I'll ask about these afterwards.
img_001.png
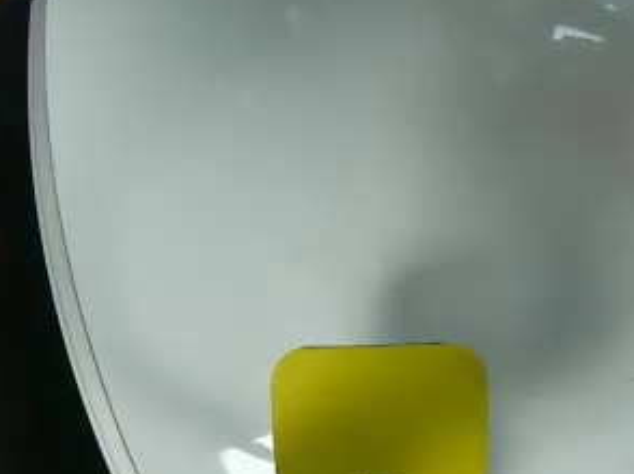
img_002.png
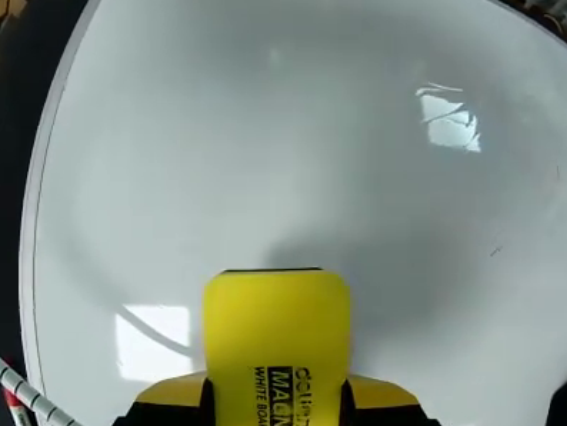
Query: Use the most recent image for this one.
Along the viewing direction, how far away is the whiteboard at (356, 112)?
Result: The range from the camera to the whiteboard at (356, 112) is 18.7 cm.
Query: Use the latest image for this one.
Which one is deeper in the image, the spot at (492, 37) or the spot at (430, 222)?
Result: Comparing the spot at (430, 222) with the spot at (492, 37), the object at greater depth is the spot at (492, 37).
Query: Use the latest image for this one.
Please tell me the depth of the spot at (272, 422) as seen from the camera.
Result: The z-distance from the camera to the spot at (272, 422) is 8.0 cm.
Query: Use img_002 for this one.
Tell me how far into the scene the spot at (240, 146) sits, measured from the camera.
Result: Relative to the camera, the spot at (240, 146) sits at a depth of 17.8 cm.
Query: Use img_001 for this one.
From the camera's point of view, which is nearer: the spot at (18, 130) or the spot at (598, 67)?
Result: When the spot at (18, 130) and the spot at (598, 67) are compared by distance to the camera, the closer is the spot at (598, 67).
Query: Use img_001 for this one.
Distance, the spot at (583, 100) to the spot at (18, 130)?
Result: A string stretched from the spot at (583, 100) to the spot at (18, 130) would measure 33.8 cm.
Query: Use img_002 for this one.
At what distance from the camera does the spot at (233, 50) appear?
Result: In camera coordinates, the spot at (233, 50) has a depth of 19.2 cm.
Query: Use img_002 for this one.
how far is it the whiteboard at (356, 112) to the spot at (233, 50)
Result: The 3D distance between the whiteboard at (356, 112) and the spot at (233, 50) comes to 9.7 cm.
